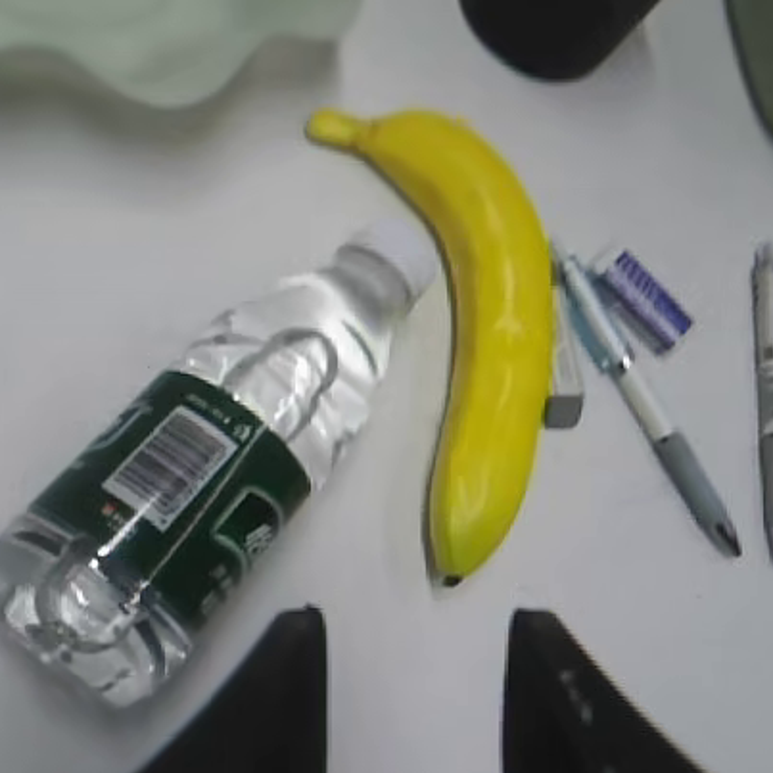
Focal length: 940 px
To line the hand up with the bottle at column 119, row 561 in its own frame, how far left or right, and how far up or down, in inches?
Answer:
The in-plane displacement from the gripper axis to the bottle at column 119, row 561 amounts to 3.0 in to the left and 1.8 in down.
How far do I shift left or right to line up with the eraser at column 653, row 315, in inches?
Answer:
It's 4.1 in to the right.
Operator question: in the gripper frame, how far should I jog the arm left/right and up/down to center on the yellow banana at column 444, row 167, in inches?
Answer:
You'd move 0.5 in to the right and 1.4 in up.
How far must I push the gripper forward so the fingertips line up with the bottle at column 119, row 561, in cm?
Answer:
I'd say 11.6 cm.
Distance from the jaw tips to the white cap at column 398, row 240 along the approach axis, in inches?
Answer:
10.4 in.
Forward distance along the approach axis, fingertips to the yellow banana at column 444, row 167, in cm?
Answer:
27.8 cm forward.
